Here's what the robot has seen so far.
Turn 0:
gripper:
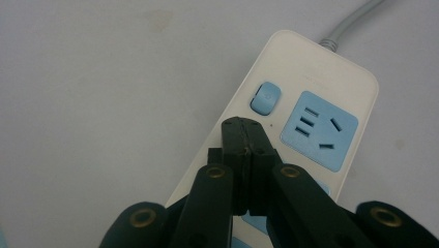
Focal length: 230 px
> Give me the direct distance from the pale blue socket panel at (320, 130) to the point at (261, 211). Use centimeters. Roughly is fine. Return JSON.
{"value_cm": 6}
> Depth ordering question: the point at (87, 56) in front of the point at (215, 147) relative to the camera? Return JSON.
{"value": false}
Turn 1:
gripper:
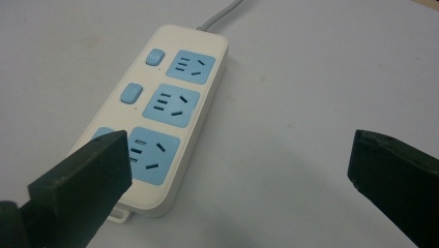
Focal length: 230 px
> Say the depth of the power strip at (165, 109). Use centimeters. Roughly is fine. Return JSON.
{"value_cm": 16}
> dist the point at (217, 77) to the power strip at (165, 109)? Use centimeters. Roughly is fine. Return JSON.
{"value_cm": 6}
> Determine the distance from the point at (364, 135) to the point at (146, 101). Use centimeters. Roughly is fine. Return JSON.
{"value_cm": 14}
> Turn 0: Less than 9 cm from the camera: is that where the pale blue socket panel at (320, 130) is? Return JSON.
{"value": false}
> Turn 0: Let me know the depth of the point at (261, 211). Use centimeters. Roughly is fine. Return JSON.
{"value_cm": 8}
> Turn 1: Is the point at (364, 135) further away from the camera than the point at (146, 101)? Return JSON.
{"value": false}
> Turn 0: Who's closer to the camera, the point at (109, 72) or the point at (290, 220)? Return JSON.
{"value": "point at (290, 220)"}
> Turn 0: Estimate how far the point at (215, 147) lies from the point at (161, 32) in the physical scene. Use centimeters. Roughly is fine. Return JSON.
{"value_cm": 11}
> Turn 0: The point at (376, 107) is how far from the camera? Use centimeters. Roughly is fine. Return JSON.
{"value_cm": 16}
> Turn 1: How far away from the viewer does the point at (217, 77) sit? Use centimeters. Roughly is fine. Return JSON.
{"value_cm": 20}
